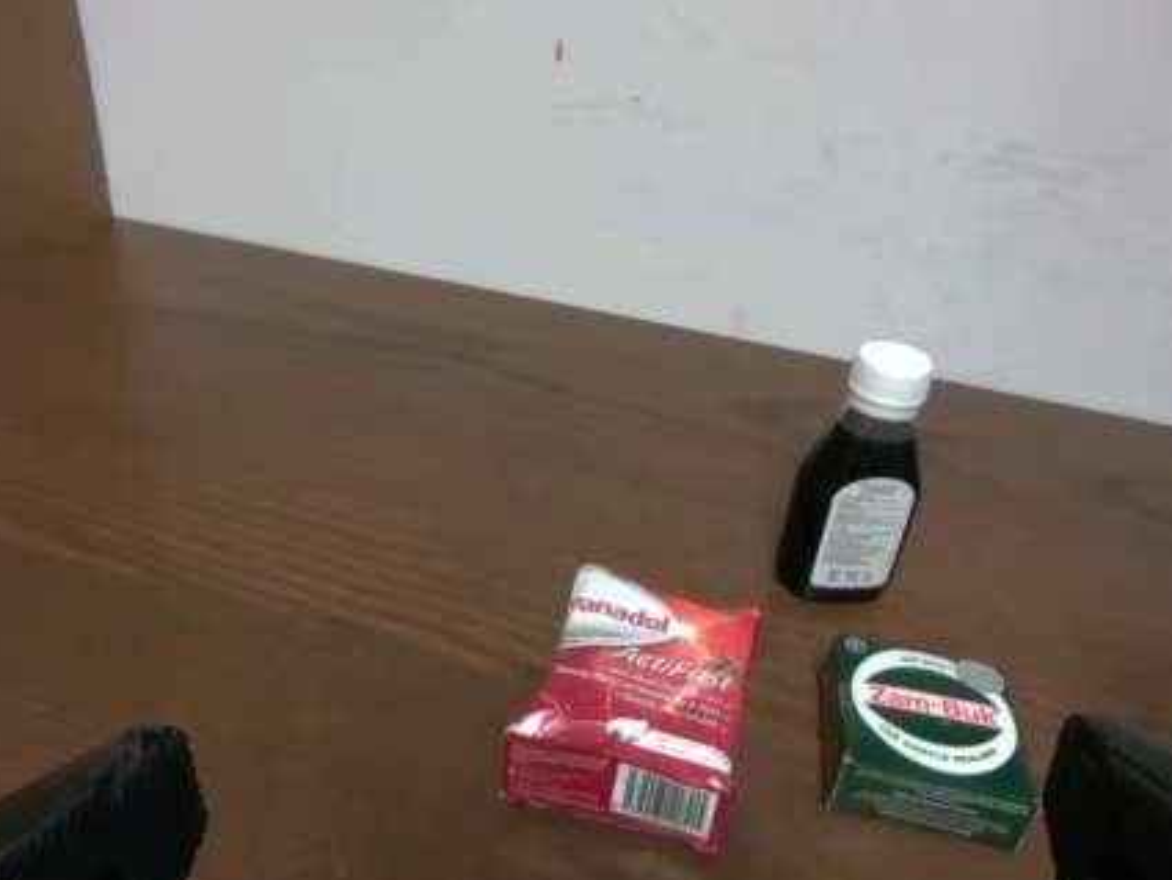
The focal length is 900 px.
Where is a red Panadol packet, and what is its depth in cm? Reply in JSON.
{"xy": [624, 732], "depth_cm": 26.7}
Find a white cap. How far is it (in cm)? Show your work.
Position in the image: (892, 368)
Edges: (850, 376), (927, 384)
Span in the image = sqrt((927 - 850)^2 + (384 - 376)^2) = 77 px
Real span ≈ 2.8 cm
Depth = focal length * real span / span in the image = 900 * 2.8 / 77 = 32.7 cm
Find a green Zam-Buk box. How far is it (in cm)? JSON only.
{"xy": [922, 751], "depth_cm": 28.7}
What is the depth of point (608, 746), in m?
0.266
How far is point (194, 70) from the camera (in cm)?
62.7
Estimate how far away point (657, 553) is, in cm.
40.7
